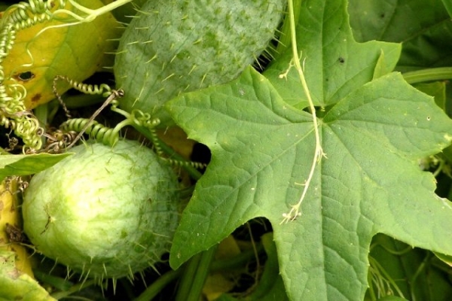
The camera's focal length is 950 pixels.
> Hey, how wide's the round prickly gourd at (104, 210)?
about 3.3 centimetres
